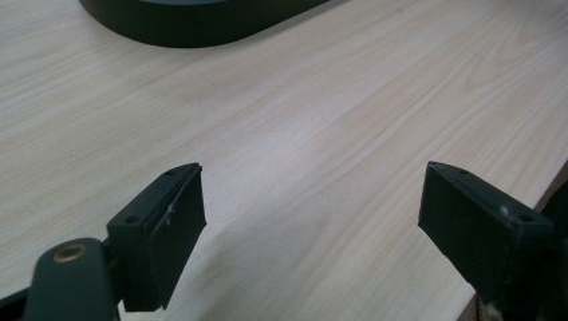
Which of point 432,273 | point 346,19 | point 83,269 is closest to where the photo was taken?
point 83,269

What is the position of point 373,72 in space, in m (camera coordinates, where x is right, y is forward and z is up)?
(0.058, 0.190, 0.058)

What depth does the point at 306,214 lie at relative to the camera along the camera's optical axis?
14.3cm

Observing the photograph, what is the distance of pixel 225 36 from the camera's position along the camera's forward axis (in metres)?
0.180

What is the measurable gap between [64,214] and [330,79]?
15.7 centimetres

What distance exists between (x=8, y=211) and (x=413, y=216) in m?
0.188

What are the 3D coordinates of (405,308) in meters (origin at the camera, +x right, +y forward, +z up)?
(0.054, 0.129, -0.066)

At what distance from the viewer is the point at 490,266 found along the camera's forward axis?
0.069 m

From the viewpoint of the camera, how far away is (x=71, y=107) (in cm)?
15.2

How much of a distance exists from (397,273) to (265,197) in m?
0.071

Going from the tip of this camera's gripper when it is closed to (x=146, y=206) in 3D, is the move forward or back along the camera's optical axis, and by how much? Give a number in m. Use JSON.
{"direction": "back", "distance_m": 0.044}

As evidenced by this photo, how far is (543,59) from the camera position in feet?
0.717

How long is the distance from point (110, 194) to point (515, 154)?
0.225 meters

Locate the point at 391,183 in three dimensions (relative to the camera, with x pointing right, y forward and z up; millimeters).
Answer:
(58, 156, -12)

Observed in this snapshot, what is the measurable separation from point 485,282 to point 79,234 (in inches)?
5.88

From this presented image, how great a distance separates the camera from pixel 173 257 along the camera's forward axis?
7.5 cm

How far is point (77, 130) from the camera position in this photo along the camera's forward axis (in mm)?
147

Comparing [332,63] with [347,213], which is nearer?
[347,213]

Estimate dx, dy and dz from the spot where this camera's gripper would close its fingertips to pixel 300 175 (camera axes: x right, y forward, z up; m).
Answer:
(-0.001, 0.038, 0.000)

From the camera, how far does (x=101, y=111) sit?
15.3 centimetres

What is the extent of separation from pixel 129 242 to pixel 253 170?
0.089 meters

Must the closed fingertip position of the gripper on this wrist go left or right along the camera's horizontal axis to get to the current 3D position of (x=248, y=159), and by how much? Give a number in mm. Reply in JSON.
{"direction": "left", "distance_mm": 28}

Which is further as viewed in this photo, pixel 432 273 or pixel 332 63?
pixel 332 63

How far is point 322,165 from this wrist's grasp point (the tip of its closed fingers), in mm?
44

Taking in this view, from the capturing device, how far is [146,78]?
166 mm

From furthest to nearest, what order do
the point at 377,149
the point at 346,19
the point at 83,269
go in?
the point at 346,19
the point at 377,149
the point at 83,269
